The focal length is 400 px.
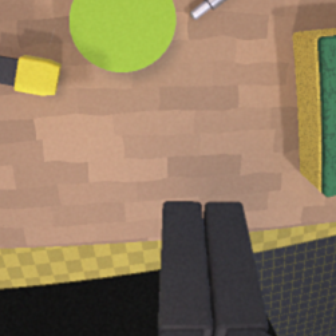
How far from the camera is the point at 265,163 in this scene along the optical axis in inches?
9.09

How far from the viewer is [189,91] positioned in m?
0.208

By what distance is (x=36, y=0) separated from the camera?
0.179 meters

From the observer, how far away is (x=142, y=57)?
0.572 feet

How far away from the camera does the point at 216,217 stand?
103 millimetres

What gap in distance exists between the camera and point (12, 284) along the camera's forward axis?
0.786 ft

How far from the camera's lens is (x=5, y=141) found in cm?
20.4

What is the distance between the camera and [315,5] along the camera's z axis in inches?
7.85

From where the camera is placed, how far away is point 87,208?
0.225m
